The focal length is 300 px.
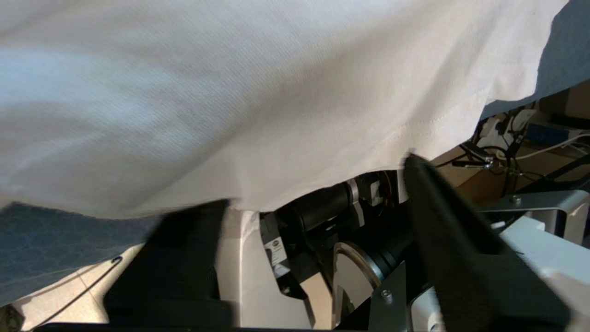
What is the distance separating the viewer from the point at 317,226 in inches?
25.68

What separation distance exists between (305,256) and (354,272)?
0.919 feet

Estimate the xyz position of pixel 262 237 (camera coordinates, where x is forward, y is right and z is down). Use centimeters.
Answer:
(56.7, -6.3, 12.6)

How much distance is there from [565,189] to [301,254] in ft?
1.538

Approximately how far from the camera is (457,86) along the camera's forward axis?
0.149 metres

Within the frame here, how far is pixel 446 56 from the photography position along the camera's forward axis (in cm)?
13.6

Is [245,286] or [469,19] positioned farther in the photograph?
[245,286]

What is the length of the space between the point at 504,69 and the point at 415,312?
229mm

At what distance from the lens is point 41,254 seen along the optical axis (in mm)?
98

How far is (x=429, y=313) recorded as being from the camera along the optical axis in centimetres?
28.1

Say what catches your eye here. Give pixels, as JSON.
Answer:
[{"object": "white cloth", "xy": [276, 92]}]

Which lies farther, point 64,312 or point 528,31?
point 64,312

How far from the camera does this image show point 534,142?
4.214 feet

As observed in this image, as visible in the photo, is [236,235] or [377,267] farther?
[236,235]

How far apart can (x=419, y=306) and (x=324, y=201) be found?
363mm

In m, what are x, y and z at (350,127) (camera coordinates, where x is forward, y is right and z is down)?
(0.121, 0.022, -0.017)

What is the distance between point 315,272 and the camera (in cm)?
70.8

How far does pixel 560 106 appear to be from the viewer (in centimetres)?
124.8
